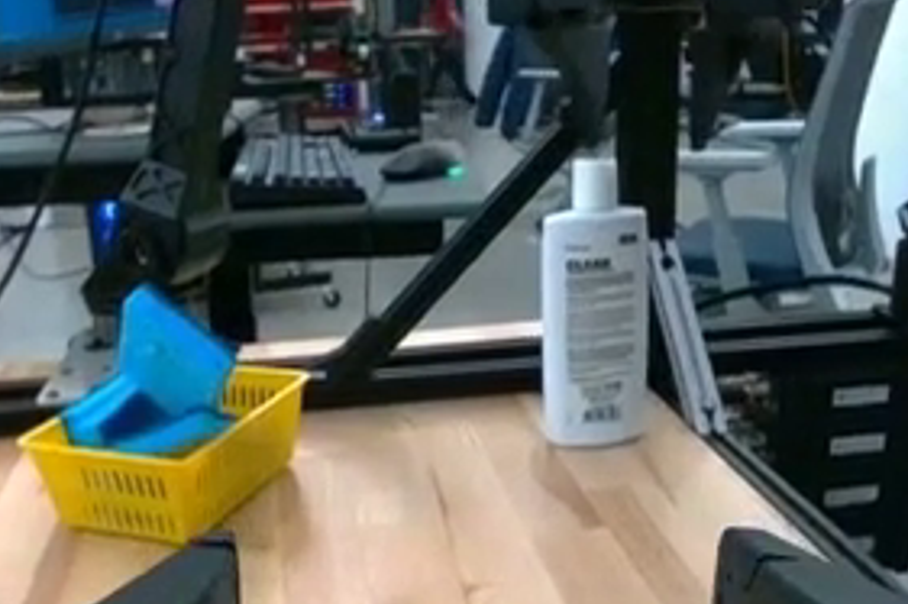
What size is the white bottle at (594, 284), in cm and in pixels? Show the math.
Physical span ≈ 18.3 cm
Edge pixels: (594, 159), (594, 444)
Span in pixels = 444 − 159 = 285 px
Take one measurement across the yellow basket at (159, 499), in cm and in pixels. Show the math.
Physical span ≈ 15.0 cm
Edge pixels: (56, 500), (295, 431)
Span in pixels = √((295 − 56)² + (500 − 431)²) = 249 px
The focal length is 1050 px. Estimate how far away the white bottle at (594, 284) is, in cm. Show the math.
Distance from the camera = focal length × physical span ÷ span in pixels = 1050 × 18.3 ÷ 285 = 67.4 cm
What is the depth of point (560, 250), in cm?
65.4
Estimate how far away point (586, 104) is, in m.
0.651
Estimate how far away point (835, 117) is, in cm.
250.9
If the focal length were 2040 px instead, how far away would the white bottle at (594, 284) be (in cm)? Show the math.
Distance from the camera = focal length × physical span ÷ span in pixels = 2040 × 18.3 ÷ 285 = 131.0 cm
